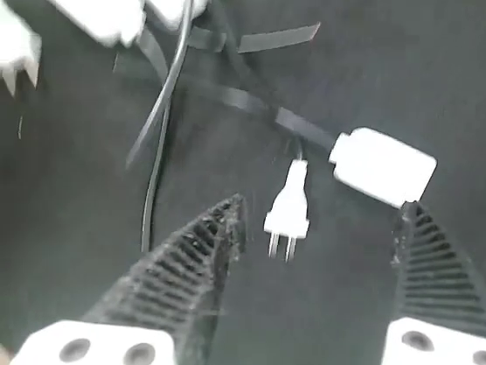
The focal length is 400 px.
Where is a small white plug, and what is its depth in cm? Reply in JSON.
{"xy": [288, 208], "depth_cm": 23.5}
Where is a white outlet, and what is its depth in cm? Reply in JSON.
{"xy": [382, 165], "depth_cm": 23.2}
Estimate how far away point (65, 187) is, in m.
0.217
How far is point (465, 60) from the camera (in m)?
0.247
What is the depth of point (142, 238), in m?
0.224
